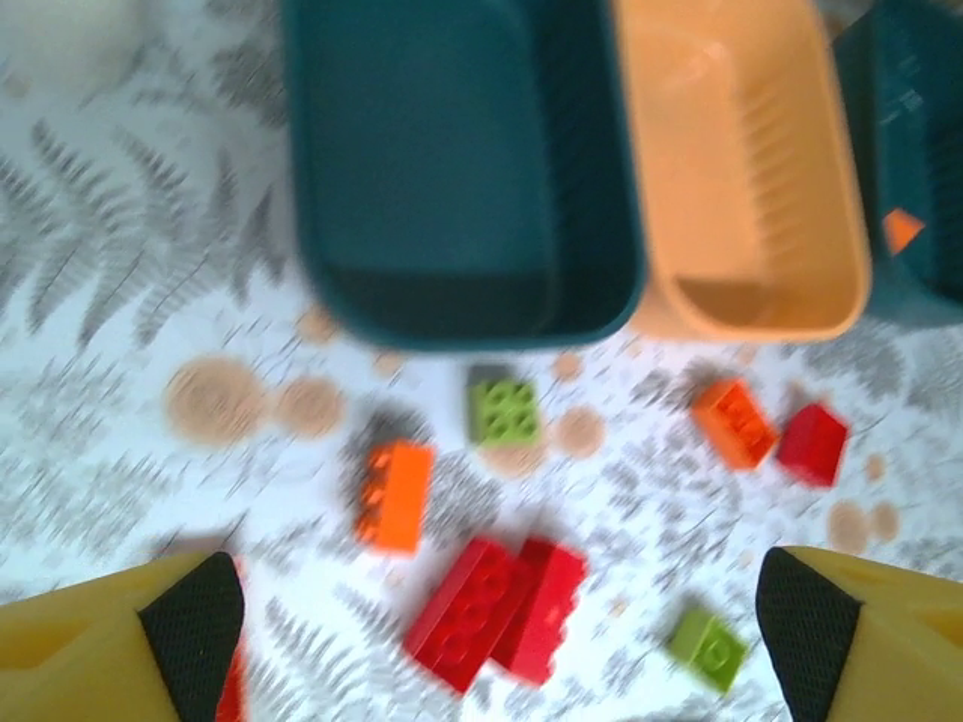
* **L/R of the orange brick @ (x=394, y=495) w.r.t. gripper:** Left.
* **gap fingertips the green brick @ (x=503, y=408):** 20.0 centimeters.
* **the orange brick @ (x=394, y=495) offset from fingertips along pointing direction:** 13.3 centimeters.
